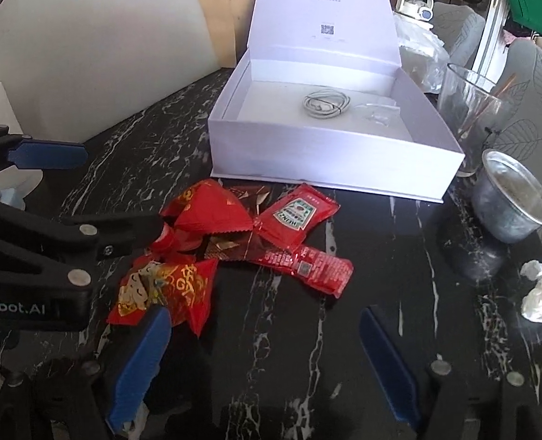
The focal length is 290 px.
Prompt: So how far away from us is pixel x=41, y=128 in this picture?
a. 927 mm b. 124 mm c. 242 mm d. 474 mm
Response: c. 242 mm

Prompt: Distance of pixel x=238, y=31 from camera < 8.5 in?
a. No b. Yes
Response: a. No

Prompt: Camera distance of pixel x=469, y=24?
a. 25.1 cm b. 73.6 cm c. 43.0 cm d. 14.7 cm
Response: c. 43.0 cm

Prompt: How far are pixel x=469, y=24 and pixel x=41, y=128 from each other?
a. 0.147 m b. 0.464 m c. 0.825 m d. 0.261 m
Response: c. 0.825 m

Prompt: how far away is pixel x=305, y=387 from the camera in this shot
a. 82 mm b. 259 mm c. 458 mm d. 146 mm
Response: d. 146 mm

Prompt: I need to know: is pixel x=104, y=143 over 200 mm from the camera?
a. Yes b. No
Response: a. Yes

